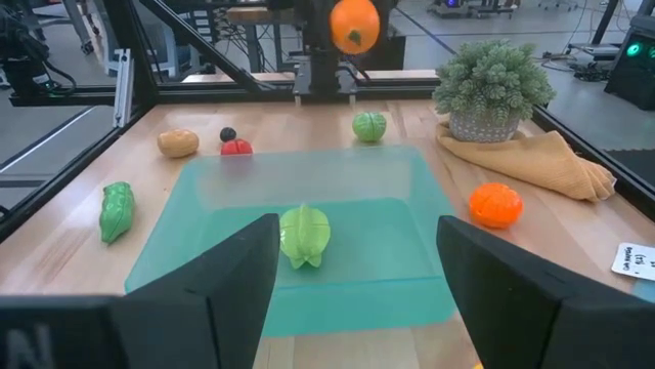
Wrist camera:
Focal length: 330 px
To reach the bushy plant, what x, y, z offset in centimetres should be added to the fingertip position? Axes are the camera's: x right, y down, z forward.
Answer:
(19.6, -13.5, 29.7)
